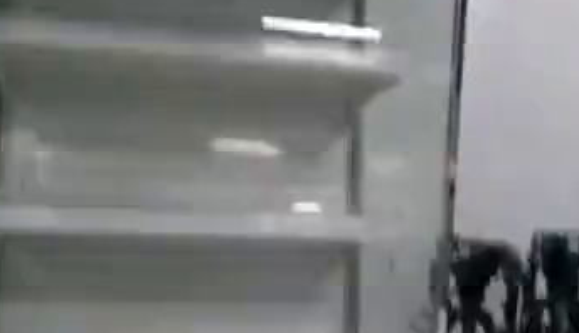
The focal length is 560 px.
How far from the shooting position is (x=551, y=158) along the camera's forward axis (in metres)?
1.949

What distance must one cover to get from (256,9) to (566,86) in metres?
1.135

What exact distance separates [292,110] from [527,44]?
0.922 meters

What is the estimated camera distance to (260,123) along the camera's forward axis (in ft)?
4.885

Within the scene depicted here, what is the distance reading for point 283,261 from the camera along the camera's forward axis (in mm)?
1455

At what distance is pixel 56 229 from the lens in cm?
100.2

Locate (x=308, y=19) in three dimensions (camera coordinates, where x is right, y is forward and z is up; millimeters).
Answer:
(51, 1562, 395)

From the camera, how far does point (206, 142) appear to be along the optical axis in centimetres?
145.2

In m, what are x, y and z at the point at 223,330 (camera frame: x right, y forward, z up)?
(-0.174, 1.410, -0.428)

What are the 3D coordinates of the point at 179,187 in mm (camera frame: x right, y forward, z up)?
(-285, 1429, -56)

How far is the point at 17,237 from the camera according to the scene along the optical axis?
1.302 m

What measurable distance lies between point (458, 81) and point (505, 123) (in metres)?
0.920

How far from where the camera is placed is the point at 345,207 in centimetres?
152.1

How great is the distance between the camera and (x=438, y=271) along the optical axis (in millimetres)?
1065

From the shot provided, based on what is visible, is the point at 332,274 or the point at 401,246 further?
the point at 332,274

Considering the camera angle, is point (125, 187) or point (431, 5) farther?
point (125, 187)

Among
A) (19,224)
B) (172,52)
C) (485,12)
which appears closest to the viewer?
(19,224)

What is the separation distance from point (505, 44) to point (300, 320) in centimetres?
114.8

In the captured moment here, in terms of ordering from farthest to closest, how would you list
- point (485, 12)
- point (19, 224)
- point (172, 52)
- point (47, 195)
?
point (485, 12) → point (47, 195) → point (172, 52) → point (19, 224)

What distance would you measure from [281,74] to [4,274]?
0.808 meters

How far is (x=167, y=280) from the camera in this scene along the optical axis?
1.381 metres

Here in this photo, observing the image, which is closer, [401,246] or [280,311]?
[401,246]

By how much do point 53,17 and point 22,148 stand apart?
334 millimetres
